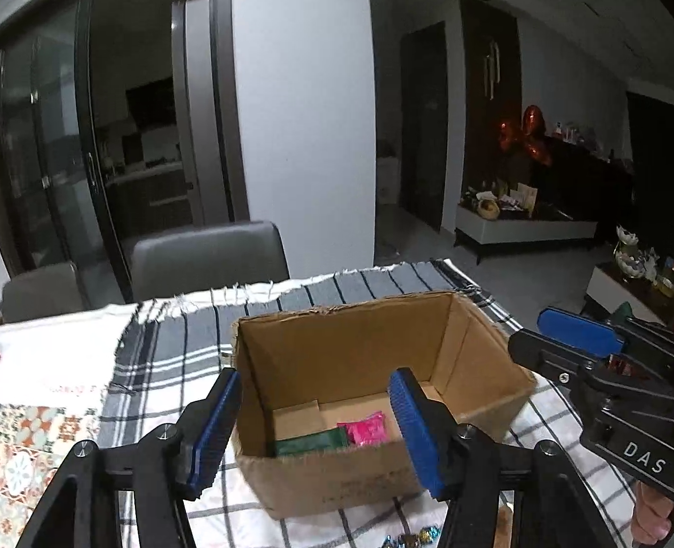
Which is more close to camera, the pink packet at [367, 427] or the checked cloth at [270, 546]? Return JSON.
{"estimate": "checked cloth"}

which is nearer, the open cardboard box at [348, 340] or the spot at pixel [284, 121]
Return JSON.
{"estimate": "open cardboard box at [348, 340]"}

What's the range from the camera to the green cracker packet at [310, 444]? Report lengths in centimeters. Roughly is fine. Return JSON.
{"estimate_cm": 29}

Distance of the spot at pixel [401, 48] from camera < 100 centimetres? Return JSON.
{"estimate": false}

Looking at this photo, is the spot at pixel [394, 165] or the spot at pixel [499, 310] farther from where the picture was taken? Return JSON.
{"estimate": "spot at pixel [394, 165]"}

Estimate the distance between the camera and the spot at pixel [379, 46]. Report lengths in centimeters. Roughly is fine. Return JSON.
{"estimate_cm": 276}

